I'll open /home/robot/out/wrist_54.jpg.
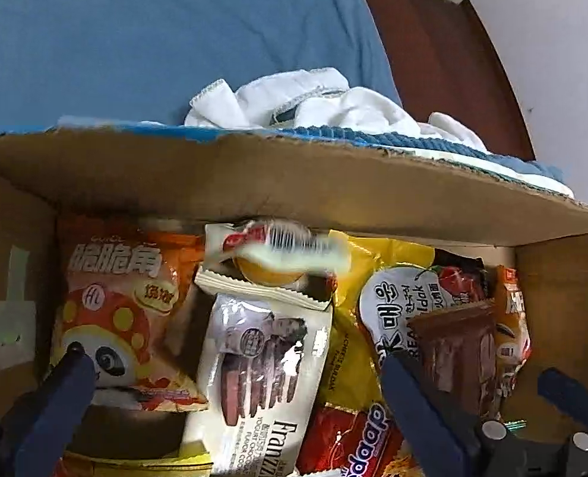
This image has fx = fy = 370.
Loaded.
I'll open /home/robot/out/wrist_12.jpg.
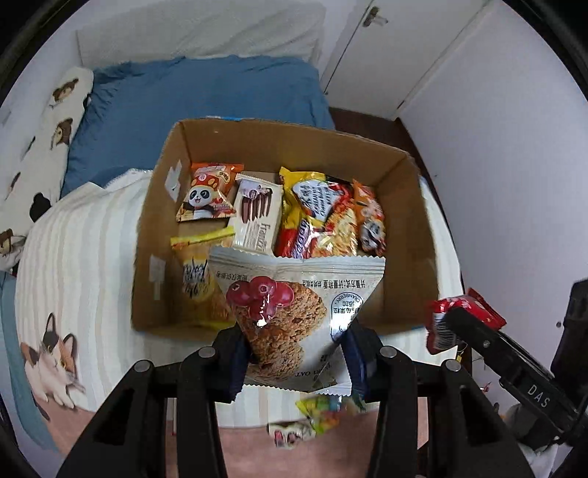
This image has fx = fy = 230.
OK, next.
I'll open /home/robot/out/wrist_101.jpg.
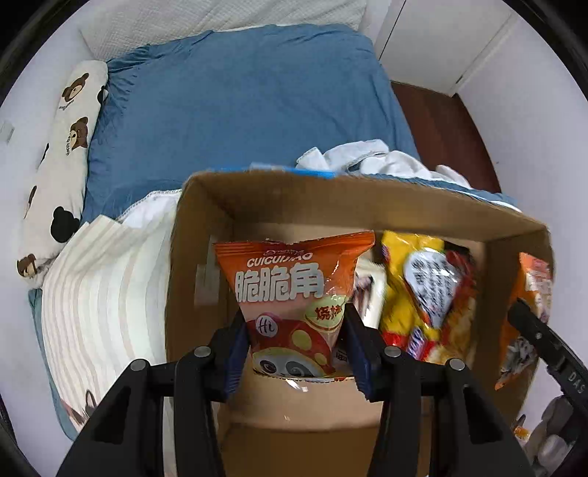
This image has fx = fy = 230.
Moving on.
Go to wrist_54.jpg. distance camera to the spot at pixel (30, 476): 53 mm
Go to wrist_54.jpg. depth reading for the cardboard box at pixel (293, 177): 120 mm
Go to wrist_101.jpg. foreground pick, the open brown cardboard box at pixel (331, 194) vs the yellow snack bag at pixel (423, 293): the open brown cardboard box
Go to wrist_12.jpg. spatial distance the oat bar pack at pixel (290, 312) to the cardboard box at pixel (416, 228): 261 mm
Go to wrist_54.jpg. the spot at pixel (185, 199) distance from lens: 141 mm
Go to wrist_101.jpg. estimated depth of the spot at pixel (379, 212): 162 mm
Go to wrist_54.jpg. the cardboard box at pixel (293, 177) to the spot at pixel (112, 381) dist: 111 mm
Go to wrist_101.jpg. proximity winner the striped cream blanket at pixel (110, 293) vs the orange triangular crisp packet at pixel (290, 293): the orange triangular crisp packet
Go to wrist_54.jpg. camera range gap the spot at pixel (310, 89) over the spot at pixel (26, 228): 358 mm
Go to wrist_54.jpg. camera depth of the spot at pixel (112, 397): 138 mm
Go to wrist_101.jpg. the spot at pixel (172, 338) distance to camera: 115 mm
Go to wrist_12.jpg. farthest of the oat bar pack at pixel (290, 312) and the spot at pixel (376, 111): the spot at pixel (376, 111)
